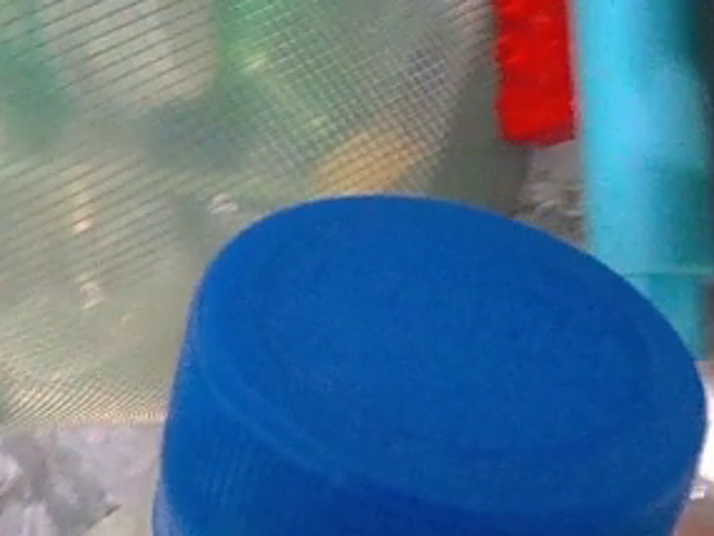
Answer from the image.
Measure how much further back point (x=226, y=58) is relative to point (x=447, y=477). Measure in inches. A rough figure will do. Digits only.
7
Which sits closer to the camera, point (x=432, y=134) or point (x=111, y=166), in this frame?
point (x=111, y=166)
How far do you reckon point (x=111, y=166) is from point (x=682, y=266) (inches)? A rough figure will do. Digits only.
5
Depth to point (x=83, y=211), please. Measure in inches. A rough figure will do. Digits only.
9
